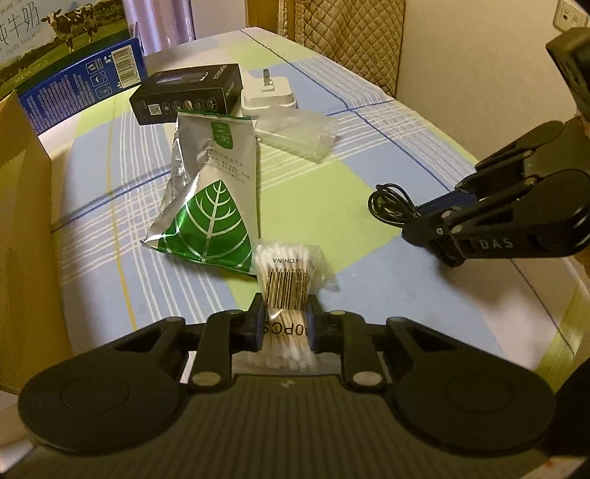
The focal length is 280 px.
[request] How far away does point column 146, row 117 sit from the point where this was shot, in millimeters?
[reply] 291 mm
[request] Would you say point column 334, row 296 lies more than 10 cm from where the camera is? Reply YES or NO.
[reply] YES
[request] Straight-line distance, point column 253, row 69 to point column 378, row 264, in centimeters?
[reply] 36 cm
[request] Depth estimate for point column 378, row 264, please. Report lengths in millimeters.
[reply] 194 mm
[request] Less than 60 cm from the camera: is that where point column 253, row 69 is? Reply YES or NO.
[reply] YES
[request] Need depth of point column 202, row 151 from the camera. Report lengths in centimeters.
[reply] 21 cm
